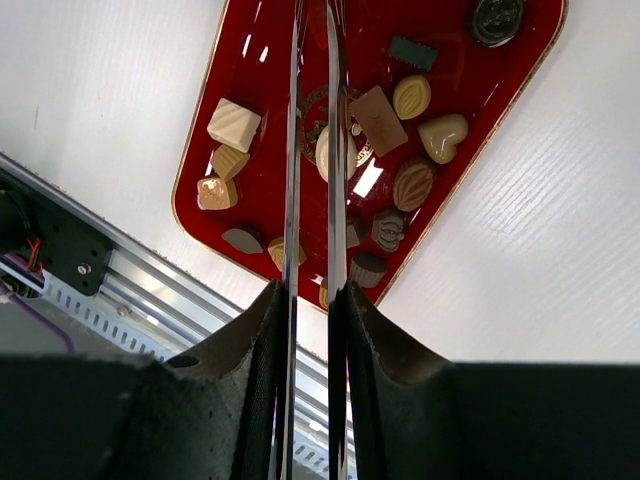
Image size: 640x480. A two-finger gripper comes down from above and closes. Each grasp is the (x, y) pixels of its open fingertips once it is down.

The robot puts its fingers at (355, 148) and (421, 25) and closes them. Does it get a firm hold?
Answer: Yes

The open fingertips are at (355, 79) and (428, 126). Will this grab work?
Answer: Yes

